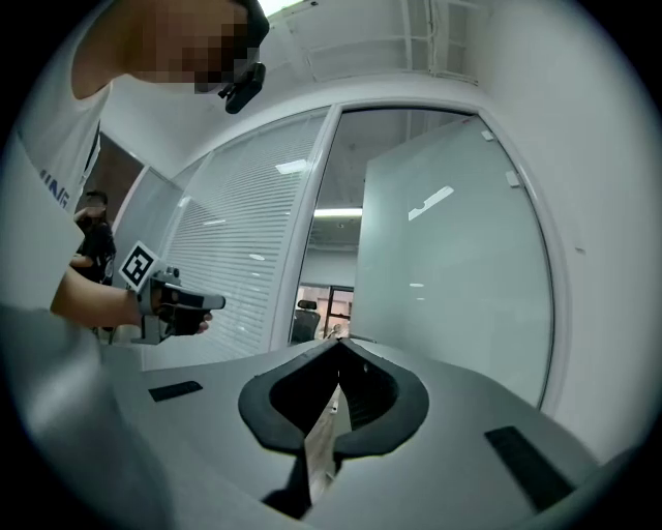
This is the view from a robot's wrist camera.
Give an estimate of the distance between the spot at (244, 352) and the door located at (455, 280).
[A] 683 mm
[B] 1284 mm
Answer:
A
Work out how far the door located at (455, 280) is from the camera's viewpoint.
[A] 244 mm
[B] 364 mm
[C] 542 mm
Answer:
B
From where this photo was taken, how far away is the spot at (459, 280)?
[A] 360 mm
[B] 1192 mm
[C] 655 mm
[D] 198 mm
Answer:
A
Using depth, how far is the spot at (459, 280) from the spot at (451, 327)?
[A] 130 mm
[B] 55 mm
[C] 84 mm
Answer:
A
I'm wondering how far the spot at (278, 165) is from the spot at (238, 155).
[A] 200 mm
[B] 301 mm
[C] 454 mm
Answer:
C
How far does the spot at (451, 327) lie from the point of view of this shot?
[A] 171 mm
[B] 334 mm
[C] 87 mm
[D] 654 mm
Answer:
B
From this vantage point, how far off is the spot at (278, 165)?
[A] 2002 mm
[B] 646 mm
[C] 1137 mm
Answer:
B
